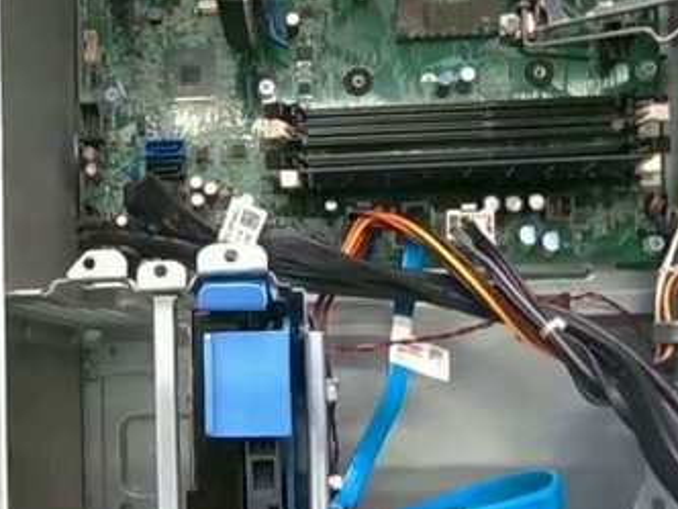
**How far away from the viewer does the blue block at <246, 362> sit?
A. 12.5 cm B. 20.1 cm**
B

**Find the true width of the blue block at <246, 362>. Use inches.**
0.8 in

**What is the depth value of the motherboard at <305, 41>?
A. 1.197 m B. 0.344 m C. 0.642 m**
B

